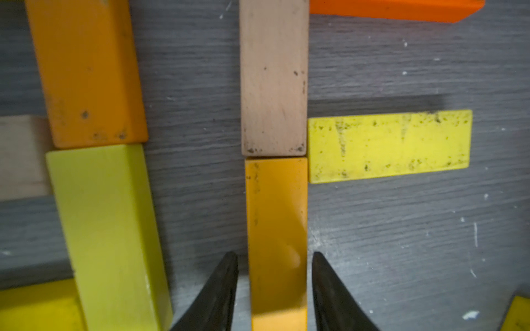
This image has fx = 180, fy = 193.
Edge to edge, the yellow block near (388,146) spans 3 cm.
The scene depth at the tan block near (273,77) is 8 cm.
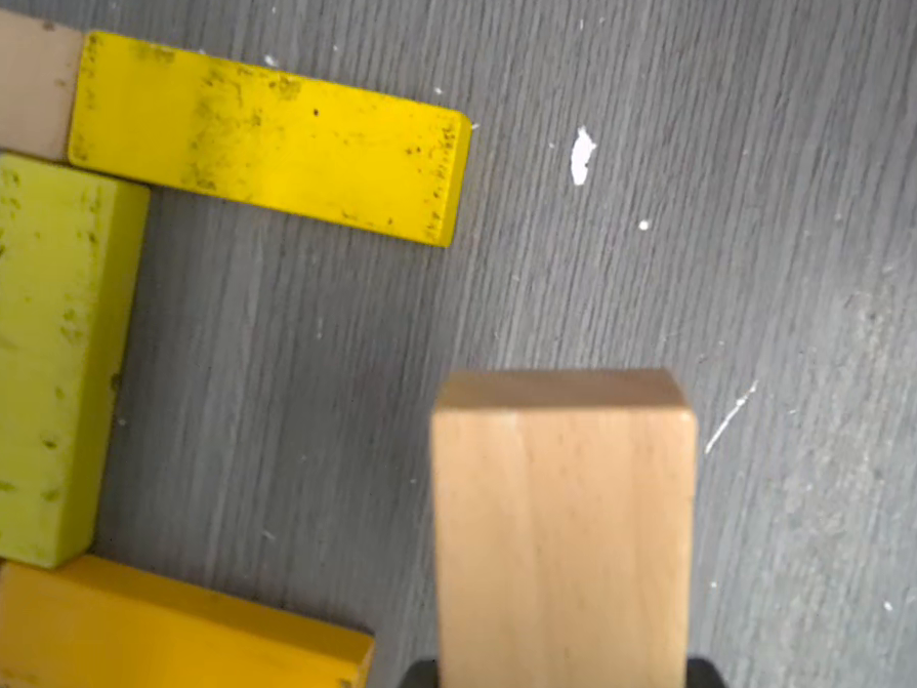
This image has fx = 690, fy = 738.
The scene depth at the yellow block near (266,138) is 16 cm.
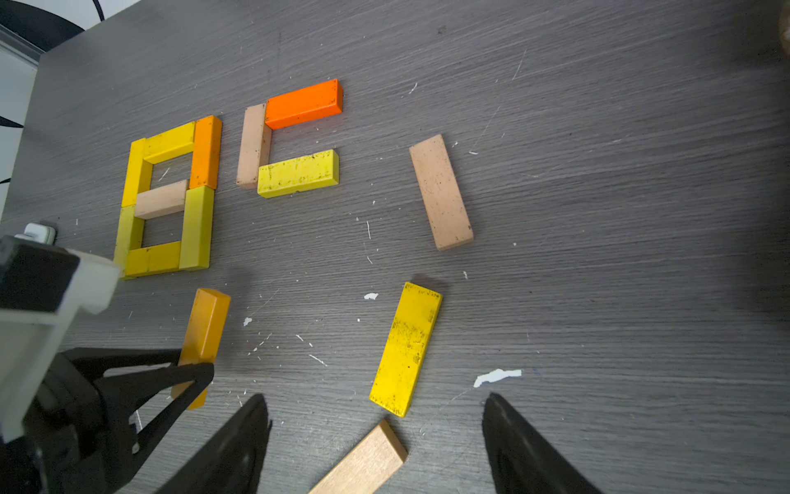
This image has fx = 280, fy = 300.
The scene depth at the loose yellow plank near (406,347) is 21 cm.
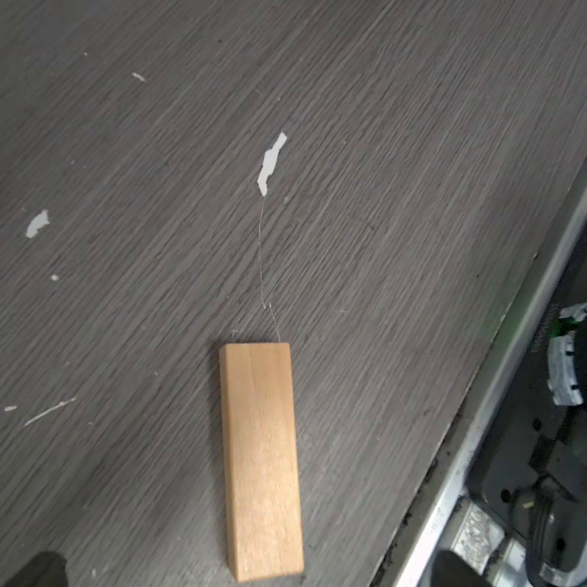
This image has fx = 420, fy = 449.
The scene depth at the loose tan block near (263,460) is 18 cm.
